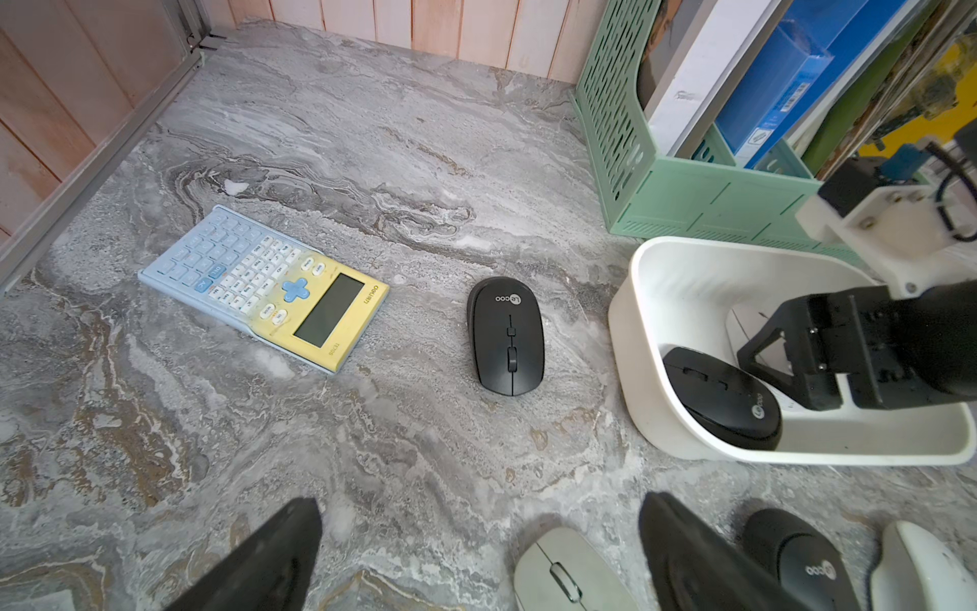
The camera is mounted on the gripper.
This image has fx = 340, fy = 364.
How far is it, along the gripper's heading, from the fingertips to the black mouse at <504, 308>?
1) 17.5 centimeters
2) 10.5 centimeters
Answer: 1
How far must the end effector move forward until its tips are level with the pastel blue-and-yellow calculator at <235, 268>?
1) 35.1 centimeters
2) 18.3 centimeters
Answer: 2
Is the pastel blue-and-yellow calculator right of the gripper or left of it?
1) right
2) left
Answer: 2
State the lateral offset of the black mouse at <504, 308> with respect to the gripper tips.
Answer: 1.8 centimeters to the right
